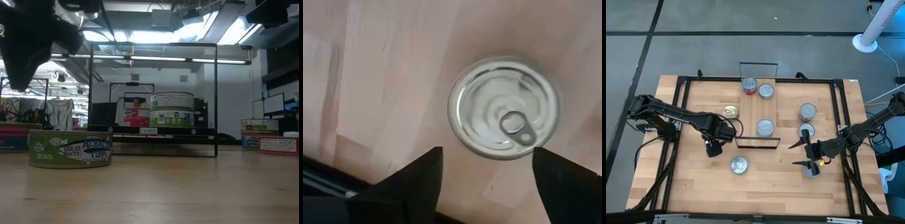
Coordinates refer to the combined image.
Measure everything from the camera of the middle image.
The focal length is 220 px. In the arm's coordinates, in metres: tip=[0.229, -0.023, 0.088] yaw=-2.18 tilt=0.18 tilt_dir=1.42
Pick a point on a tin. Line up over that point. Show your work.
Tin: at (505, 106)
Going straight down, the gripper lands at: (489, 113)
Offset right in the image: about 0.012 m
Offset up in the image: about 0.006 m
Image right, in the arm's axes = (cos(yaw), sin(yaw)) = (cos(-2.18), sin(-2.18)) = (-0.572, -0.820)
Image up, in the arm's axes = (-sin(yaw), cos(yaw)) = (0.820, -0.572)
Move = offset right * image right + offset up * image up = 0.012 * (-0.572, -0.820) + 0.006 * (0.820, -0.572) = (-0.002, -0.013) m
Goal = tip + move = (0.229, -0.023) + (-0.002, -0.013) = (0.227, -0.036) m
Distance to move = sqrt((-0.002)^2 + (-0.013)^2) = 0.013 m
Lined up before the move (within 0.02 m)? 0.013 < 0.02, so yes
